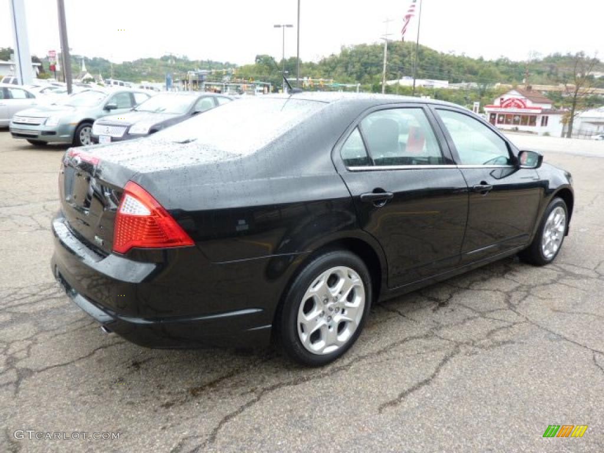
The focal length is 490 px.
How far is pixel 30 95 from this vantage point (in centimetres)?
1564

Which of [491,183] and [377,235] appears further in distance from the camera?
[491,183]

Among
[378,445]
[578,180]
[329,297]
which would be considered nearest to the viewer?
[378,445]

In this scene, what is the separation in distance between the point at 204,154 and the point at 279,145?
40cm

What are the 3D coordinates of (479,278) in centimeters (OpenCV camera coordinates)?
(157, 46, 432)

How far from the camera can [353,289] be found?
2.88 m

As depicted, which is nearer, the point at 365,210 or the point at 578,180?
the point at 365,210

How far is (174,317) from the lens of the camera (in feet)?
7.41

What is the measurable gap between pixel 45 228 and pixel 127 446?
3.94 meters

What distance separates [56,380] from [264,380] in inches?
42.9

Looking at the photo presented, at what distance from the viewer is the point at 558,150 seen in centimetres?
1712

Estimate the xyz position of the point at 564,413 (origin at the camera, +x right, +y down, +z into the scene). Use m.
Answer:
(1.30, 0.93, 2.43)

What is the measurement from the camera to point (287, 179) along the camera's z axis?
250 cm

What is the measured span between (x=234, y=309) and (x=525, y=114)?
7558 centimetres

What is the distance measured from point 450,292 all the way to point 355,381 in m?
1.62

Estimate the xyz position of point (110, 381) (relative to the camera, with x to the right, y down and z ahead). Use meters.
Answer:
(-1.01, 0.82, 2.57)

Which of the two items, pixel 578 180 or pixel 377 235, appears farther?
pixel 578 180

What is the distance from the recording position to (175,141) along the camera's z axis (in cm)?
303

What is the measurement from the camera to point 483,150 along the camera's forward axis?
12.6ft

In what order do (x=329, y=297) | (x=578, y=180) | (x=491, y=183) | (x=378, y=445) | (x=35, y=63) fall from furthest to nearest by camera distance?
(x=35, y=63) → (x=578, y=180) → (x=491, y=183) → (x=329, y=297) → (x=378, y=445)

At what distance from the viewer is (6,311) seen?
3344 mm

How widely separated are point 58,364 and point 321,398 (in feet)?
4.83

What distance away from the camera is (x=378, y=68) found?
33.6m
